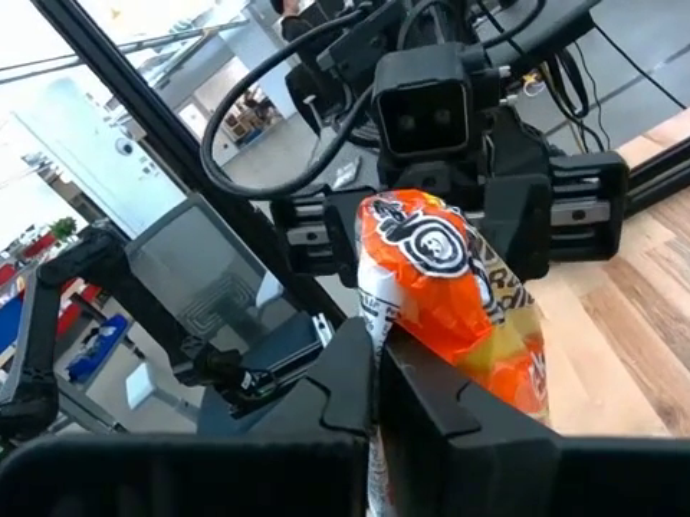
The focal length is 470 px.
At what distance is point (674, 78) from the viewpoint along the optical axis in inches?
100.21

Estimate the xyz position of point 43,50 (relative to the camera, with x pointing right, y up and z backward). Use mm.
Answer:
(-2507, 1729, -3789)

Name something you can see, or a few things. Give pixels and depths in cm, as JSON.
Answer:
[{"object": "packet", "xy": [454, 310], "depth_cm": 9.9}]

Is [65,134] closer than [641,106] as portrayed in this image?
No

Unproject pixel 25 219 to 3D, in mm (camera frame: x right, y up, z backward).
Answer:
(-2828, 350, -4015)

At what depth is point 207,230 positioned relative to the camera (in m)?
1.712

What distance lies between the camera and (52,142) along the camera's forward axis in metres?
3.950

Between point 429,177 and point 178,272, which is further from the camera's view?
point 178,272

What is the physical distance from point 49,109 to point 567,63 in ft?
13.525

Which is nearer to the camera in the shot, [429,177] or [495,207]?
[495,207]

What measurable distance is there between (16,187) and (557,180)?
15.769 ft

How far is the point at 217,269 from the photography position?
175.5 centimetres

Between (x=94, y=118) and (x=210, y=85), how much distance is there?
1.473 meters

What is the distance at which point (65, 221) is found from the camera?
415.0 cm

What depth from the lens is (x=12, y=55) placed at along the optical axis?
3632mm

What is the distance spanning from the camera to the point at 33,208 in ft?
13.216

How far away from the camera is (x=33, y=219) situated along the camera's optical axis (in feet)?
13.239

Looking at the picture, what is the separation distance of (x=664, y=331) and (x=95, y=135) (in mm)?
4550
